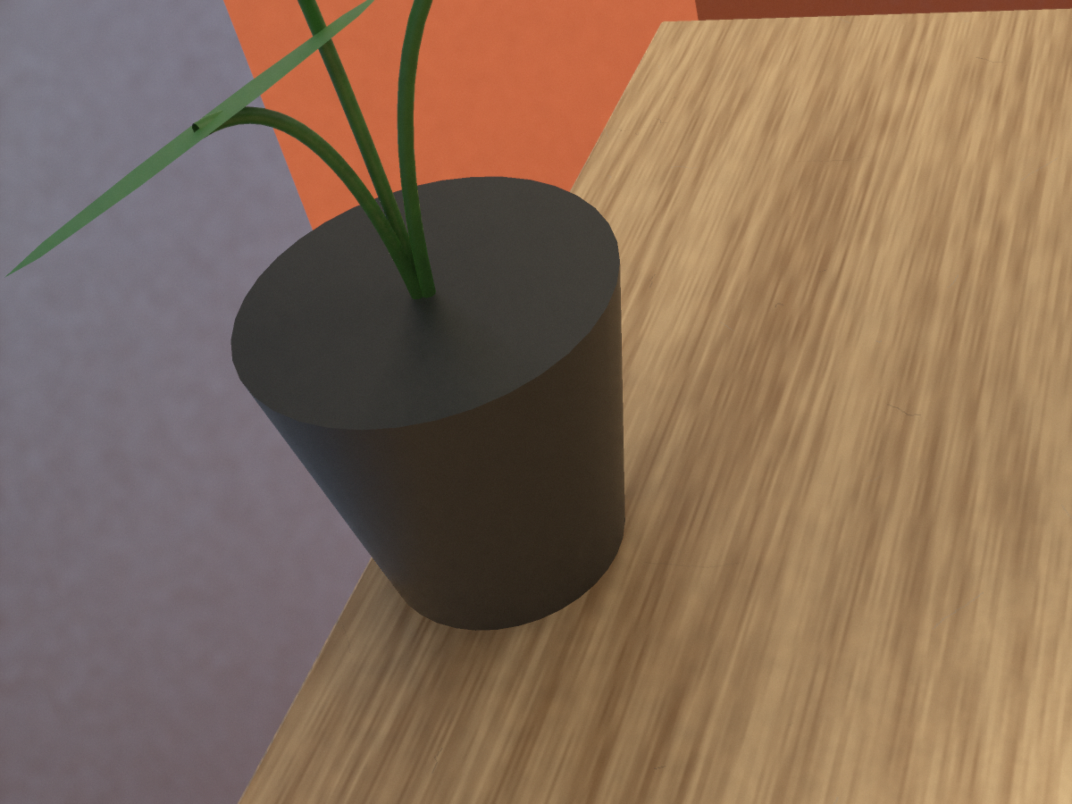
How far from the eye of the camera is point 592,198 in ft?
1.942

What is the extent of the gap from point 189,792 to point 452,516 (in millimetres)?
485

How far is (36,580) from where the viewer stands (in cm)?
68.3

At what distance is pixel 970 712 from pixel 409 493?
0.155 meters

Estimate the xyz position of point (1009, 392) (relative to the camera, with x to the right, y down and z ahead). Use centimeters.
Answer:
(14.8, -0.3, 46.0)

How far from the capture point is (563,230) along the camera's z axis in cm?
40.6

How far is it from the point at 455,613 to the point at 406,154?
0.461ft

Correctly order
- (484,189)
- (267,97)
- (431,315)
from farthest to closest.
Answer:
(267,97), (484,189), (431,315)

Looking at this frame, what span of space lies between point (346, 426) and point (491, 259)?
69 millimetres

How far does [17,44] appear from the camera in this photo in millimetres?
648

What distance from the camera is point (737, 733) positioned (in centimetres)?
38.9

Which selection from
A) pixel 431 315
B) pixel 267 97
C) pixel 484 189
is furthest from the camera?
pixel 267 97

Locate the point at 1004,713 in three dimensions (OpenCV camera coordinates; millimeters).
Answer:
(119, 79, 376)

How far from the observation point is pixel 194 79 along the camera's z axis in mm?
766

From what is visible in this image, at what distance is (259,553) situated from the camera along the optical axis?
853 mm

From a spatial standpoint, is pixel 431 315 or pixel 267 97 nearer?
pixel 431 315

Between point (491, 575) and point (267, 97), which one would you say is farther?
point (267, 97)

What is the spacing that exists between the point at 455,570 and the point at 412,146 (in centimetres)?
12.0

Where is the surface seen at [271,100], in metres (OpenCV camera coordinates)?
(-0.425, -0.484, 2.367)

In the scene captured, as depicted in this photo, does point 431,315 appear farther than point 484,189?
No

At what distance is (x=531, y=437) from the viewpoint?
14.78 inches

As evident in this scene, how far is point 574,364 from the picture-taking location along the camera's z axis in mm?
371

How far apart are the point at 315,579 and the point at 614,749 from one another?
0.542 m
